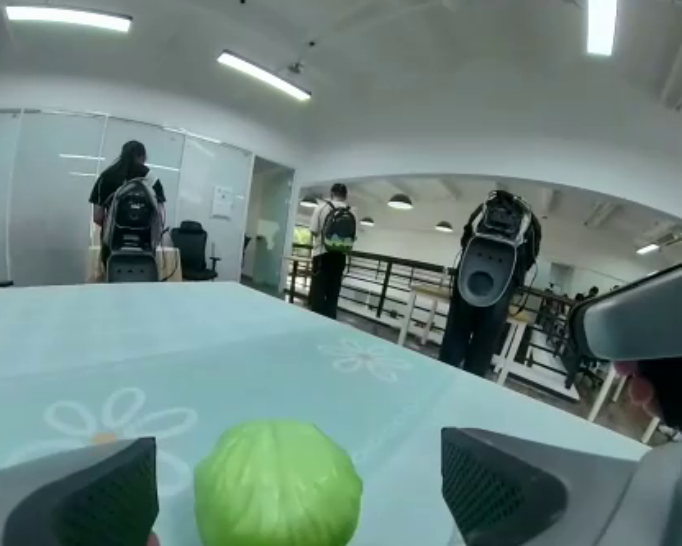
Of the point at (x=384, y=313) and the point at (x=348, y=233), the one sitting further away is the point at (x=384, y=313).
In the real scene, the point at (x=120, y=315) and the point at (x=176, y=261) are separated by 2.26 metres, point to point.
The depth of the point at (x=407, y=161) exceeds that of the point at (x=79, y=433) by 3.00 metres.
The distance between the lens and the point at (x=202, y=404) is 0.19 metres.
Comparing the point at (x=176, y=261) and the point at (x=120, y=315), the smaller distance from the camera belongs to the point at (x=120, y=315).
